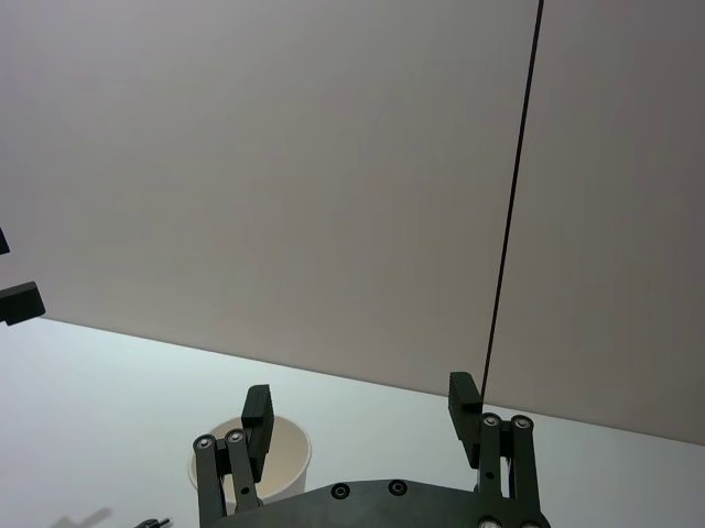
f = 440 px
I want the one farther from the camera, the spot at (338, 98) or the spot at (394, 308). Answer in a sentence.
=> Of the spot at (338, 98) and the spot at (394, 308), the camera is farther from the spot at (394, 308).
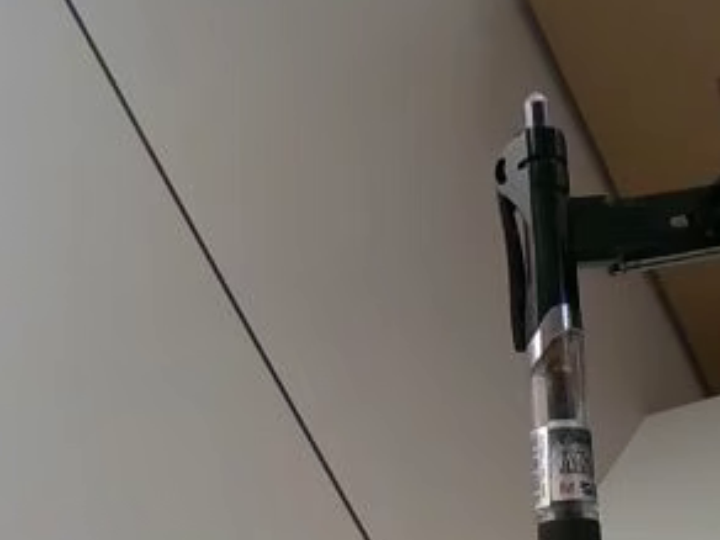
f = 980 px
I want the one farther from the camera, the spot at (331, 154) or the spot at (699, 141). Answer in a sentence.
=> Of the spot at (331, 154) and the spot at (699, 141), the camera is farther from the spot at (699, 141).
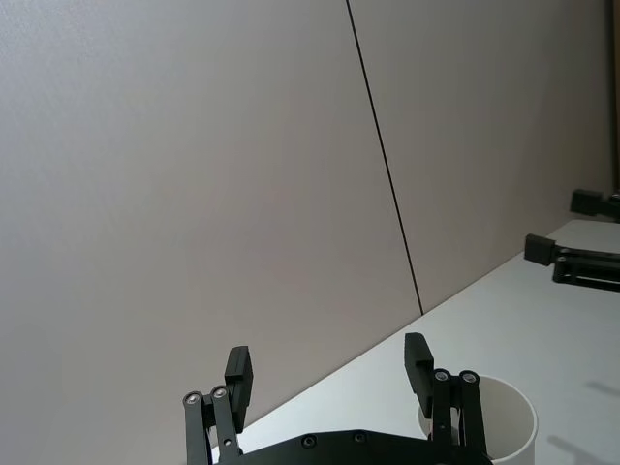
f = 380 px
I want the one farther from the camera, the spot at (370, 62) or the spot at (67, 101). Answer in a sentence.
=> Of the spot at (370, 62) and the spot at (67, 101), the camera is farther from the spot at (370, 62).
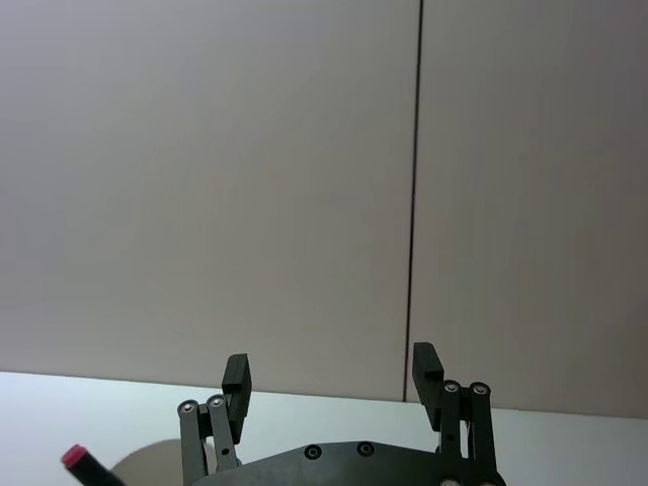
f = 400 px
I want the one farther from the camera, the spot at (302, 406) or the spot at (90, 466). Answer in a sentence.
=> Of the spot at (302, 406) and the spot at (90, 466), the camera is farther from the spot at (302, 406).
